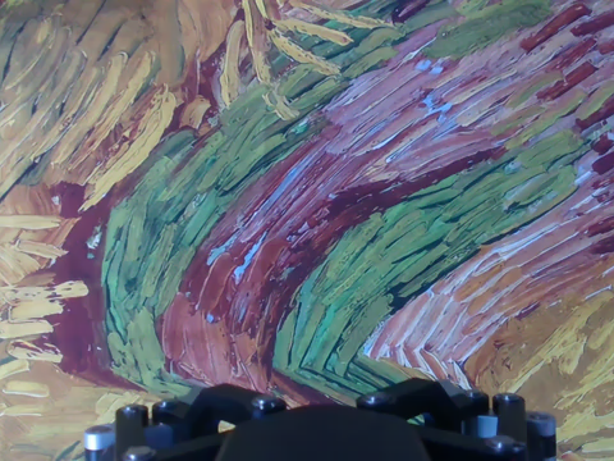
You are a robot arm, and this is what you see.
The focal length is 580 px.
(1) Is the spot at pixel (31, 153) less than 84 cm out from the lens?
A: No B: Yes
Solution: B: Yes
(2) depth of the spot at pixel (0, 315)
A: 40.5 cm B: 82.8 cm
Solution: A: 40.5 cm
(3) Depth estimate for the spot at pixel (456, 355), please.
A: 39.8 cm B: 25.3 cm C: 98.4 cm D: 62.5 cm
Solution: A: 39.8 cm
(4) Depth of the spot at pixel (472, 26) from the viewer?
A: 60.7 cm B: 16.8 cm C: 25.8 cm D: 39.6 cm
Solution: D: 39.6 cm
